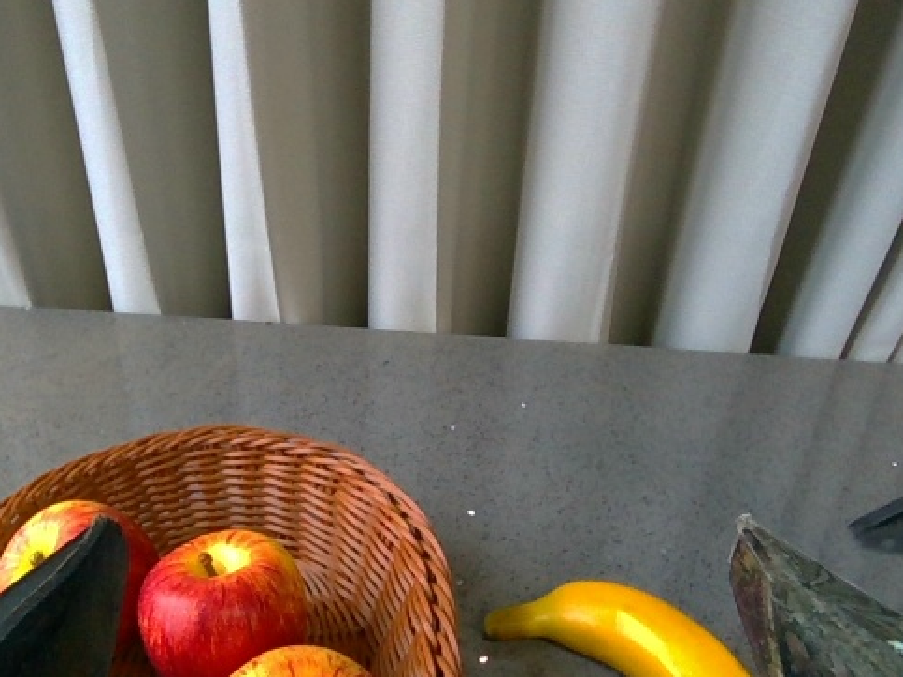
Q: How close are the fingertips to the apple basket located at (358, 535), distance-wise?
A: 29.6 centimeters
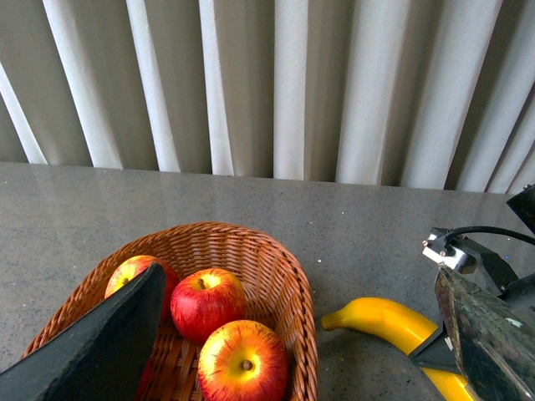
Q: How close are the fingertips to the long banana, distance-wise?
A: 29.4 centimeters
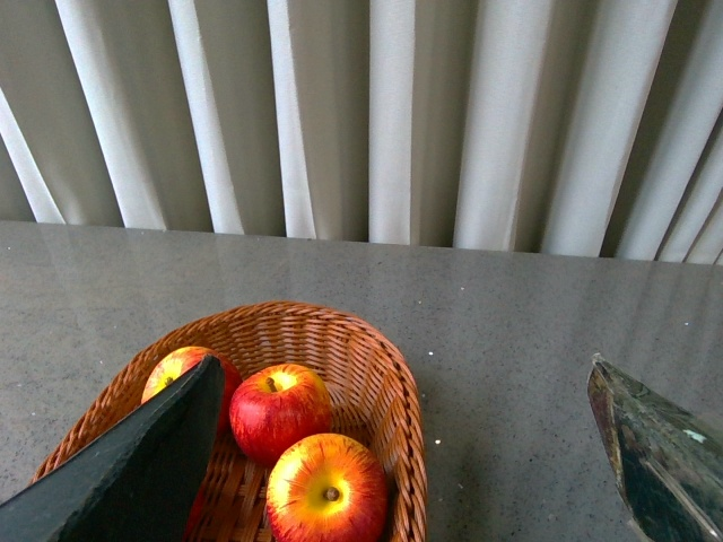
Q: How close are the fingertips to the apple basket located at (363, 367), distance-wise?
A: 30.1 centimeters
